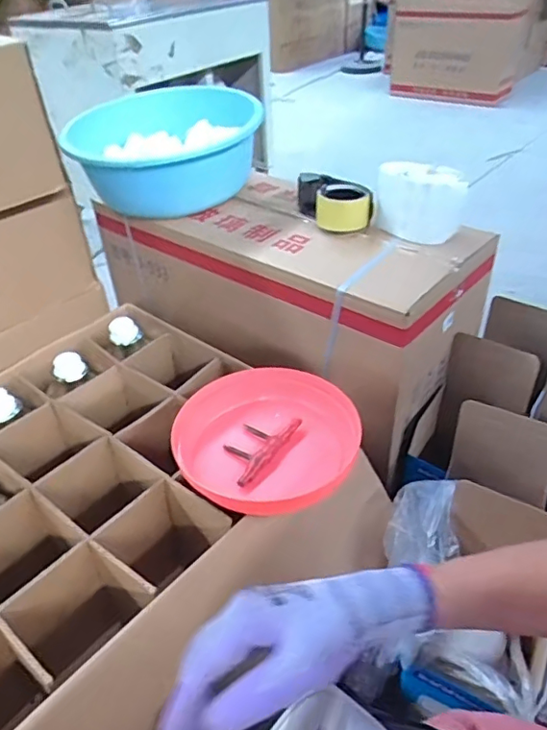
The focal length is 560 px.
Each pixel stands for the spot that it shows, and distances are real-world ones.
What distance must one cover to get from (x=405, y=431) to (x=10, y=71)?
0.783m

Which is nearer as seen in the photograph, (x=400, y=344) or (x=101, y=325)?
(x=400, y=344)

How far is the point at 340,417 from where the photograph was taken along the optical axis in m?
0.743

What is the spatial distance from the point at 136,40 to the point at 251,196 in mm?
1038

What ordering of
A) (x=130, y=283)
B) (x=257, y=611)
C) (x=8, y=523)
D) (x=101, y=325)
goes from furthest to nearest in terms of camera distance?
(x=130, y=283) > (x=101, y=325) > (x=8, y=523) > (x=257, y=611)

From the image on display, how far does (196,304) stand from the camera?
106.9cm

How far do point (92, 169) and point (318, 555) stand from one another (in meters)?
0.767

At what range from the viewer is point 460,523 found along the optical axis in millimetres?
698

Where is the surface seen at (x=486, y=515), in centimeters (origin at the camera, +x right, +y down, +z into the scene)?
(25.8, 18.2, 67.7)

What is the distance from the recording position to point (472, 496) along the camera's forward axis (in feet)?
2.208

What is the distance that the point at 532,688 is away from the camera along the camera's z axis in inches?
23.09

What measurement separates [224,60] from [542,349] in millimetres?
1782

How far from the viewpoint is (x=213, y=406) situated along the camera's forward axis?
79.0 centimetres

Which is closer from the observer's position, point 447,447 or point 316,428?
point 316,428

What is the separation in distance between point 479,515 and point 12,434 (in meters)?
0.655

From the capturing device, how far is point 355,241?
90.9 cm

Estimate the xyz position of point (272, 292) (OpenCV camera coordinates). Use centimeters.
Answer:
(-0.2, -11.7, 89.5)

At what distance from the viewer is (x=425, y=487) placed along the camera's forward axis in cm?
73.5

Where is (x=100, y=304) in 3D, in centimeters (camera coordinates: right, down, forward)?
(-32.8, -11.4, 105.8)

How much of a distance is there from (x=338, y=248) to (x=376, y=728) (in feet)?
2.250

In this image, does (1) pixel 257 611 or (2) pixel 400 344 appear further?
(2) pixel 400 344

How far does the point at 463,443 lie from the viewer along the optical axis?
83.2 cm

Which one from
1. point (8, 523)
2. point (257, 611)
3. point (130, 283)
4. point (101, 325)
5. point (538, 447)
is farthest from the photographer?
point (130, 283)
